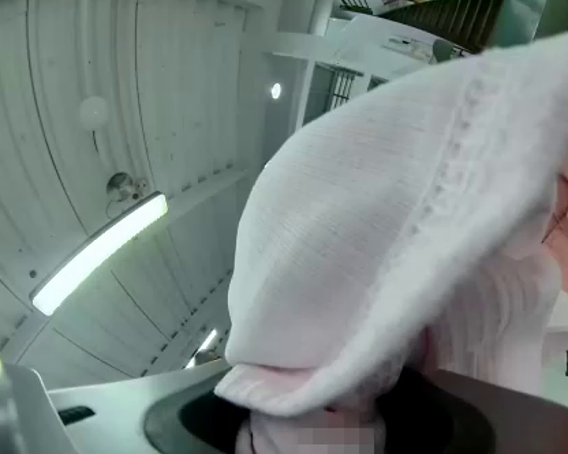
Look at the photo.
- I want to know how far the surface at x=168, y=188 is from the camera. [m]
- approximately 1.98 m
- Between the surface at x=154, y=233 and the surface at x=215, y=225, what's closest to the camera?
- the surface at x=154, y=233
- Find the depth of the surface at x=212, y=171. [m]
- approximately 2.46 m
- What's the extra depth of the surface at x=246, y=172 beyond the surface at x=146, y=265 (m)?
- approximately 0.87 m
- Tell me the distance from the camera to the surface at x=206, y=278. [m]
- approximately 3.10 m
